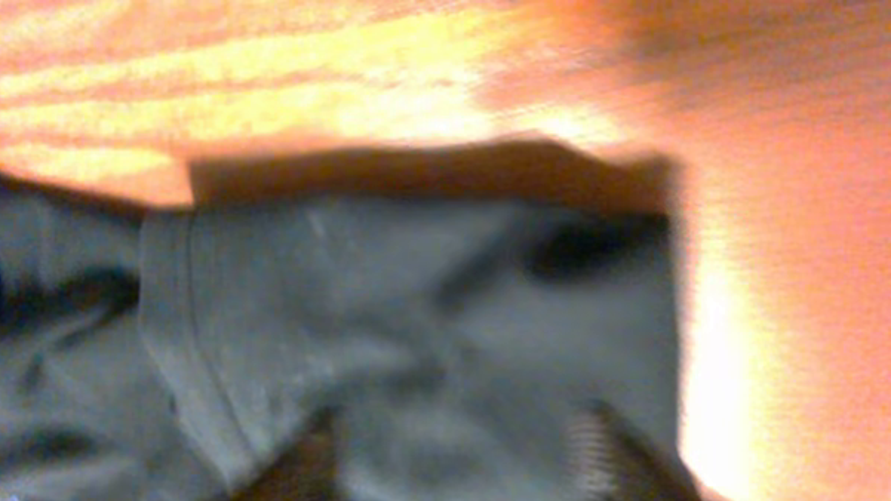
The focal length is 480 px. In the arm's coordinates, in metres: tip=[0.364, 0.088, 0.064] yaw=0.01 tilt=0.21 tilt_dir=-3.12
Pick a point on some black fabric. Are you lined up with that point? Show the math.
Black fabric: pixel (445, 317)
Spot straight below the gripper: (498, 305)
Gap right in the picture ~ -0.017 m
Gap up in the picture ~ -0.007 m
Picture right, in the arm's axes = (cos(yaw), sin(yaw)) = (cos(0.01), sin(0.01)) = (1.000, 0.010)
Picture up, in the arm's axes = (-sin(yaw), cos(yaw)) = (-0.010, 1.000)
Move = gap right * picture right + gap up * picture up = -0.017 * (1.000, 0.010) + (-0.007) * (-0.010, 1.000) = (-0.017, -0.007) m
Goal = tip + move = (0.364, 0.088) + (-0.017, -0.007) = (0.347, 0.081) m
Length of the move = sqrt((-0.017)**2 + (-0.007)**2) = 0.018 m
Lined up (within 0.02 m)? 0.018 < 0.02, so yes
